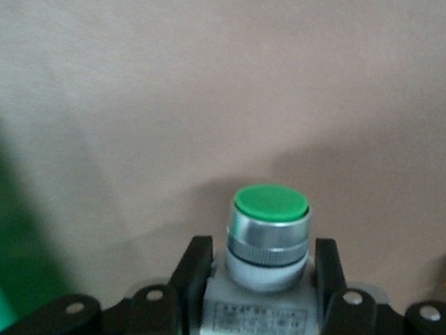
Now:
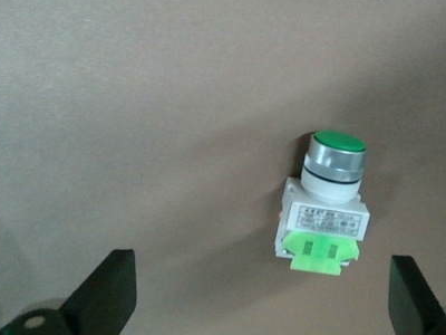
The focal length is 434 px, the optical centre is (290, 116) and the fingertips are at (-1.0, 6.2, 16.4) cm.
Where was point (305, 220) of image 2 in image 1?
out of view
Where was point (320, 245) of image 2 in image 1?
out of view
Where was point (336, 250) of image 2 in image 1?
out of view
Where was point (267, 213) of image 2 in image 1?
[436, 278]
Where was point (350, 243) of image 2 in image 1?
out of view
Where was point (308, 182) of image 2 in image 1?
out of view
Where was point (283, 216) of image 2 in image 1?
out of view
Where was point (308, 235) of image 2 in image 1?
out of view
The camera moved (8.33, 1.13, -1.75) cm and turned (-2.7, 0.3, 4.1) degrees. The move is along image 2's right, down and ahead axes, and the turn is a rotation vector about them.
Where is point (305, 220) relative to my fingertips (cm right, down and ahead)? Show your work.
Match in image 1: out of view, so can't triangulate
Estimated depth ~ 19.3 cm
Right of the camera = (x - centre x) * depth / focal length = (305 - 290) * 19.3 / 434 = 0.7 cm
Down from the camera = (y - centre y) * depth / focal length = (220 - 116) * 19.3 / 434 = 4.6 cm
From the fingertips = (right, down, depth) - fingertips = (0.7, 4.6, 19.3) - (-1.0, 6.2, 16.4) = (1.7, -1.6, 2.9) cm
Between the fingers? no
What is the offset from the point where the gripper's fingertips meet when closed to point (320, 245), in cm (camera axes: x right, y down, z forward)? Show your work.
Match in image 1: out of view, so can't triangulate
Estimated depth ~ 19.8 cm
Right of the camera = (x - centre x) * depth / focal length = (320 - 290) * 19.8 / 434 = 1.4 cm
Down from the camera = (y - centre y) * depth / focal length = (245 - 116) * 19.8 / 434 = 5.9 cm
From the fingertips = (right, down, depth) - fingertips = (1.4, 5.9, 19.8) - (-1.0, 6.2, 16.4) = (2.4, -0.3, 3.4) cm
Between the fingers? no
